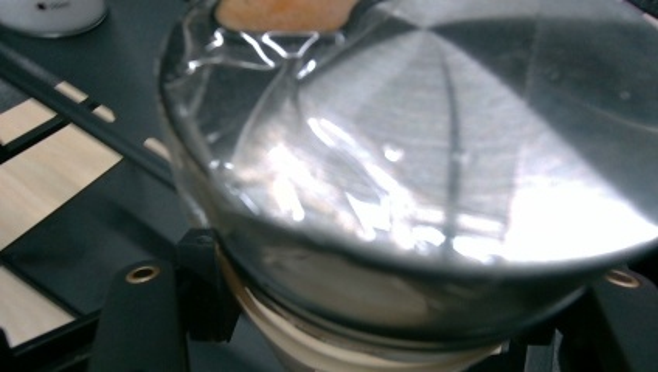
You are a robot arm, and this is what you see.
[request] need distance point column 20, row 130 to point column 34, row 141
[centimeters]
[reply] About 2.4 cm apart.
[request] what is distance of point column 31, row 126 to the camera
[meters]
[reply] Around 0.493 m.
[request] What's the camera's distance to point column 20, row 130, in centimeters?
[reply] Close to 48.6 cm.
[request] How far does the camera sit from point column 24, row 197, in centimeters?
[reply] 44.6 cm or so.
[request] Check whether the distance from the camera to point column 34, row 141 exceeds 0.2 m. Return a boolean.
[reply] True
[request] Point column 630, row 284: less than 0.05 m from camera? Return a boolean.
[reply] False
